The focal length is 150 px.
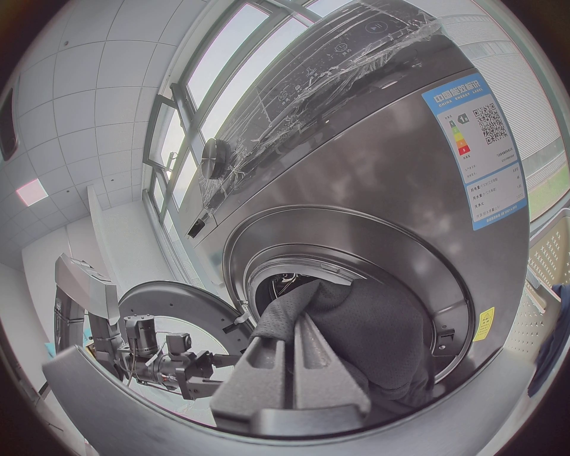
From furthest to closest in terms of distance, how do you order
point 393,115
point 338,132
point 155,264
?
point 155,264
point 338,132
point 393,115

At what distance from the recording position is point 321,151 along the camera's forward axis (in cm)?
12.0

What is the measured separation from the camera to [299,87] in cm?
10.1

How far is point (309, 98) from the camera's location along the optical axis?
10.0 centimetres

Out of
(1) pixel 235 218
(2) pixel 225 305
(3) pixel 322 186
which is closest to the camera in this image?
(3) pixel 322 186

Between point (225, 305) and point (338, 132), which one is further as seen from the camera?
point (225, 305)

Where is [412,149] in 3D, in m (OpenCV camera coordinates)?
(0.089, -0.055, 0.081)

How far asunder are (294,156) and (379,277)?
0.144m

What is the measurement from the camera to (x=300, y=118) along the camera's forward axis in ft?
0.370

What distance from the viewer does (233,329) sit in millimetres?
316

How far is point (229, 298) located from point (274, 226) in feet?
0.893

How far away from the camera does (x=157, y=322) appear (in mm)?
271

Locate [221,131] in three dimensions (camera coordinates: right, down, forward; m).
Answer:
(-0.090, -0.137, 0.186)

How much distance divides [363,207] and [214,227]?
0.807ft

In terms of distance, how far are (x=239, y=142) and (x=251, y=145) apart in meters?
0.024

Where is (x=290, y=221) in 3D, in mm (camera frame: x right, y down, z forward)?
(6, -7, 181)

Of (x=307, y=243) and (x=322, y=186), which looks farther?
(x=307, y=243)

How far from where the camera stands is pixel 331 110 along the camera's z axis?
10.0 centimetres

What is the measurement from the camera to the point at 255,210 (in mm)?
192

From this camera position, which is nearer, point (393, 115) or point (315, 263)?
point (393, 115)

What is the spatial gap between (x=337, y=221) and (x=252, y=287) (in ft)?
0.691

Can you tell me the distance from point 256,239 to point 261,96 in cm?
18.6

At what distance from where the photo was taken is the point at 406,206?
0.319 ft
